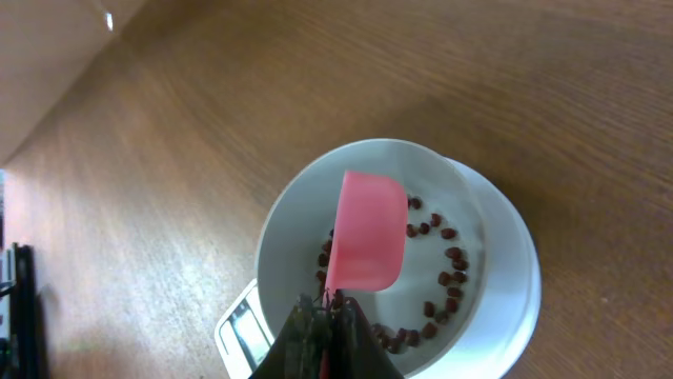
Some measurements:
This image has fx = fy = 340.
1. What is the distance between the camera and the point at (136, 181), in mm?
Looks like 452 millimetres.
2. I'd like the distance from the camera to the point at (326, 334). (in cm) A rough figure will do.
Maybe 8 centimetres.
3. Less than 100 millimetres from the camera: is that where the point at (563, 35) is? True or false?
False
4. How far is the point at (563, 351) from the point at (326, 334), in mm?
roughly 170 millimetres
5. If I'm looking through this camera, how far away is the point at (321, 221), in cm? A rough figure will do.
Depth: 22 centimetres.
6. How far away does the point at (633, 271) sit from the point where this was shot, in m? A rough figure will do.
0.18 metres.
